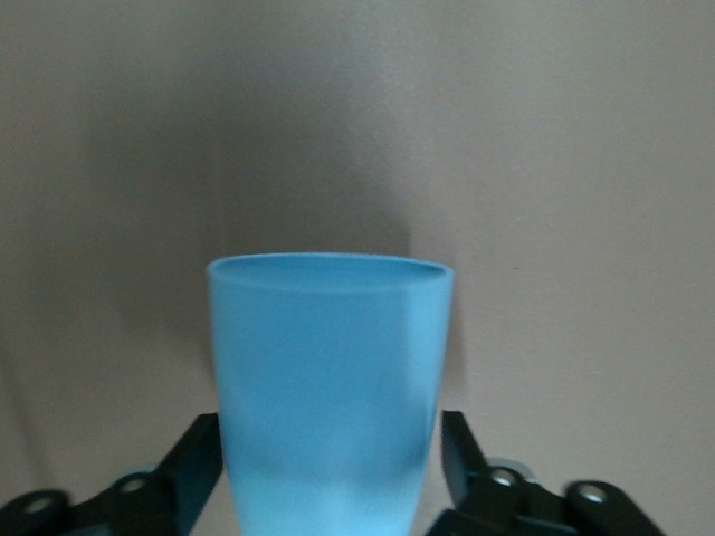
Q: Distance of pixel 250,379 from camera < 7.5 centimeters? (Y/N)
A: N
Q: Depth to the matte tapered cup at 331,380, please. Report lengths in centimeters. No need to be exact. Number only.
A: 12
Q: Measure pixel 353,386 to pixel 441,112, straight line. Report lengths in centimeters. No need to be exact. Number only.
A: 12
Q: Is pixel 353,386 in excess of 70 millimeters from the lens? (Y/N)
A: Y
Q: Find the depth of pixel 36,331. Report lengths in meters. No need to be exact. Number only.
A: 0.18
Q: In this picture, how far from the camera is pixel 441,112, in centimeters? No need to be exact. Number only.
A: 18
